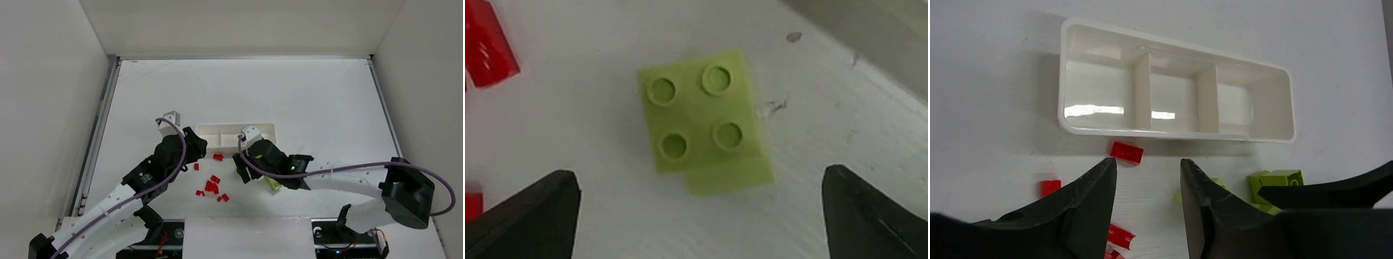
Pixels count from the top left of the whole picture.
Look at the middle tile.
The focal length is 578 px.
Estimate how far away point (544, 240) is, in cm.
12.0
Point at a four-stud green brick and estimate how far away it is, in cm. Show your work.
Position in the image: (706, 121)
Opposite edges: (649, 139), (756, 114)
Apparent size = √((756 − 649)² + (139 − 114)²) = 110 px
Real size ≈ 3.2 cm
Depth = focal length × real size ÷ apparent size = 578 × 3.2 ÷ 110 = 16.8 cm
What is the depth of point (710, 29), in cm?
22.0
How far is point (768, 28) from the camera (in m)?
0.218
